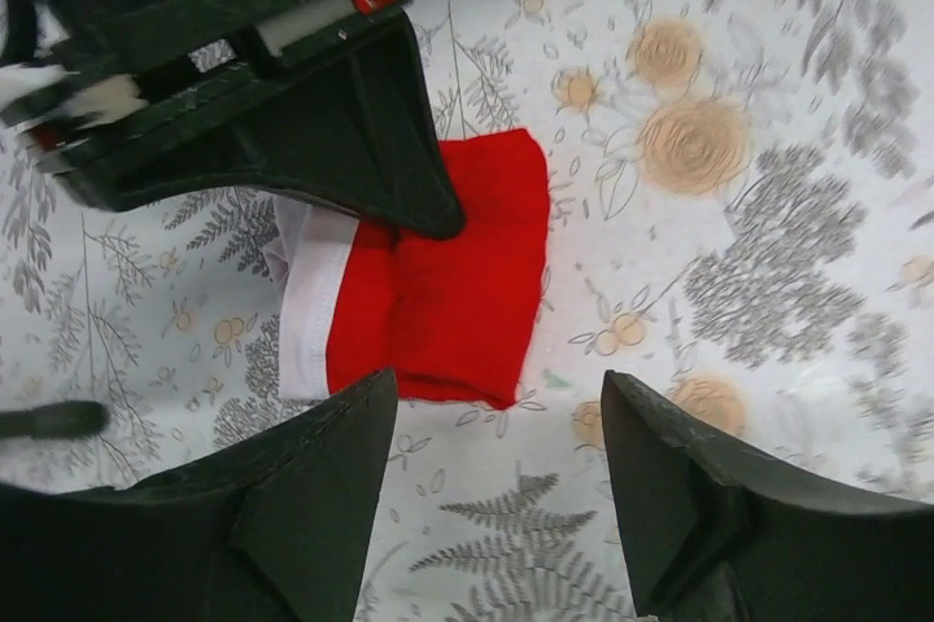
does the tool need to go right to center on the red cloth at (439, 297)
No
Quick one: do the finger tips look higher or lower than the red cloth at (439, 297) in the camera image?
Lower
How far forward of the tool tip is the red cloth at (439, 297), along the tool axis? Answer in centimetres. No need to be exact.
6 cm
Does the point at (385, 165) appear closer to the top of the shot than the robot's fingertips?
Yes
